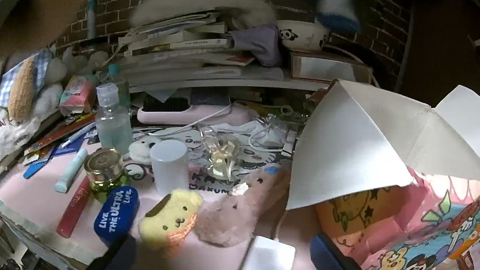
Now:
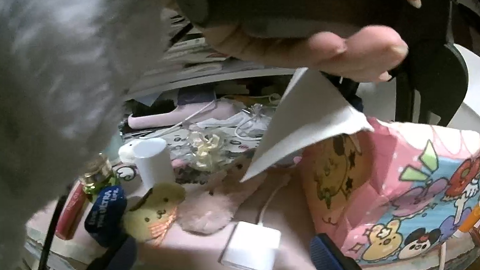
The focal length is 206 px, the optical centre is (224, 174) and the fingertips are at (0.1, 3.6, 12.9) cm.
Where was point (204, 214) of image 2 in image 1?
[229, 229]
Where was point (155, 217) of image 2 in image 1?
[174, 226]
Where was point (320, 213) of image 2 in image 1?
[334, 234]
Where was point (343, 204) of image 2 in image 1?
[360, 230]
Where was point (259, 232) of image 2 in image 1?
[276, 247]
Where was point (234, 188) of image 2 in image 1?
[255, 202]
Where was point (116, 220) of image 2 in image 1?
[128, 224]
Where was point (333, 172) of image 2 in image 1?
[351, 199]
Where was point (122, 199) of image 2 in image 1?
[135, 202]
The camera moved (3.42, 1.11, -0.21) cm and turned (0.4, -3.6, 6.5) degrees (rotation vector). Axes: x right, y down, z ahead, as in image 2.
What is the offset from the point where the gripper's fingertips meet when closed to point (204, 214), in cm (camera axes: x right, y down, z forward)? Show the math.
Match in image 1: (229, 229)
Lens distortion: small
With the camera's turn undone = (229, 229) rotated by (-0.4, 3.6, -6.5) degrees = (248, 229)
Shift in x = 248 - 204 = 44 px
Pixels from centre = 248 - 224 = 24 px
Depth = (focal length * move right - pixels from centre * move ahead) / shift = (206 * 3.42 - 24 * (-0.21)) / 44 = (704.52 - (-5.04)) / 44 = 709.56 / 44 = 16.1 cm
Right of the camera = (x - centre x) * depth / focal length = (204 - 224) * 16.1 / 206 = -1.6 cm
Down from the camera = (y - centre y) * depth / focal length = (214 - 174) * 16.1 / 206 = 3.1 cm
From the fingertips = (right, down, depth) - fingertips = (-1.6, 3.1, 16.1) - (0.1, 3.6, 12.9) = (-1.7, -0.5, 3.2) cm
Between the fingers? no
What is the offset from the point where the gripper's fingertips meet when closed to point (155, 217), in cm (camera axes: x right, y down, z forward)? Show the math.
Match in image 1: (174, 226)
Lens distortion: small
With the camera's turn undone = (174, 226) rotated by (-0.4, 3.6, -6.5) degrees = (194, 231)
Shift in x = 194 - 155 = 39 px
Pixels from centre = 194 - 224 = -30 px
Depth = (focal length * move right - pixels from centre * move ahead) / shift = (206 * 3.42 - (-30) * (-0.21)) / 39 = (704.52 - 6.3) / 39 = 698.22 / 39 = 17.9 cm
Right of the camera ≈ -6.3 cm
Down from the camera ≈ 4.0 cm
From the fingertips = (right, down, depth) - fingertips = (-6.3, 4.0, 17.9) - (0.1, 3.6, 12.9) = (-6.4, 0.4, 5.0) cm
Between the fingers? no
